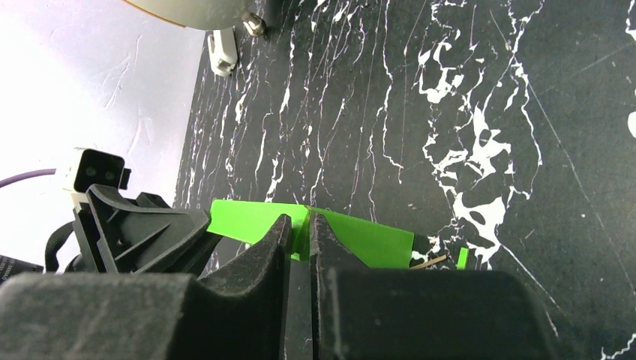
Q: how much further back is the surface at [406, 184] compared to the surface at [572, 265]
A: The gap is 7.4 centimetres.
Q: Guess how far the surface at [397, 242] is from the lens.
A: Approximately 18.8 centimetres.
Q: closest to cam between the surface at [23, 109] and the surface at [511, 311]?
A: Closer: the surface at [511, 311]
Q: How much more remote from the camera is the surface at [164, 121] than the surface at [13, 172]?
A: About 13.3 centimetres.
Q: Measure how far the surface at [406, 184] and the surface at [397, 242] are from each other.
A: It's about 4.1 centimetres.
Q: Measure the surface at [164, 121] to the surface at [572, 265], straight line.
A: roughly 70.1 centimetres
